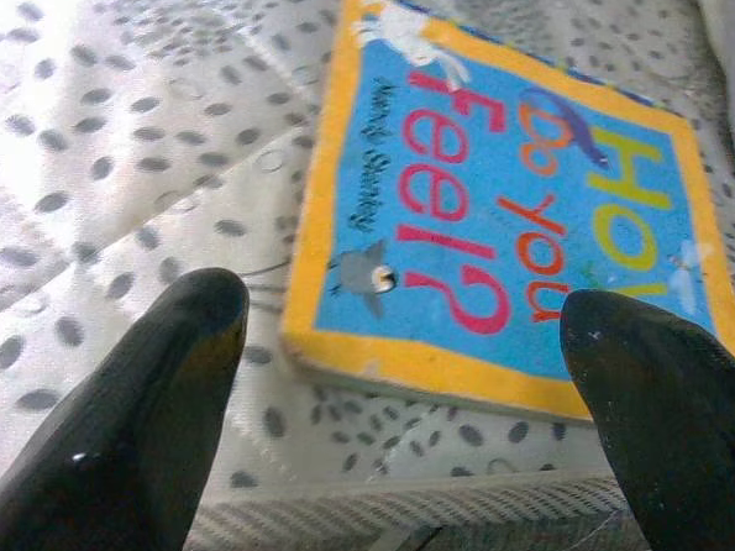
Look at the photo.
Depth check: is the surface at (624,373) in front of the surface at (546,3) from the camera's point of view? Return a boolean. true
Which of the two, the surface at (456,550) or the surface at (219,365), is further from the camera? the surface at (456,550)
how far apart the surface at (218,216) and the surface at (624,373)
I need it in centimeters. approx. 11.0 centimetres
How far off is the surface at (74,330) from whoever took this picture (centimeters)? approx. 12.3 centimetres
